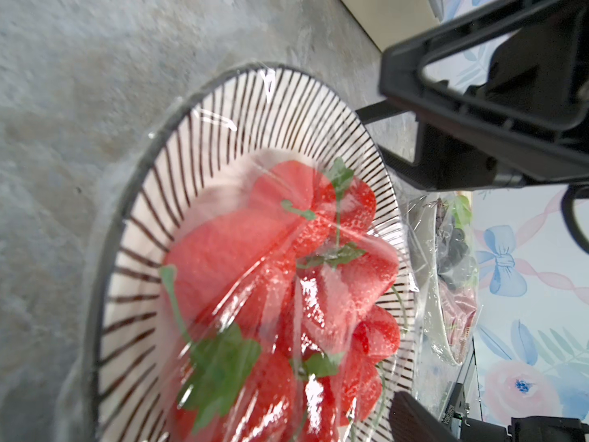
Operator: Work out how much the end effector should move sideways and vertically to point at the plastic wrap at column 274, row 294. Give it in centimetres. Round it.
Robot: Left by 0 cm, up by 3 cm.
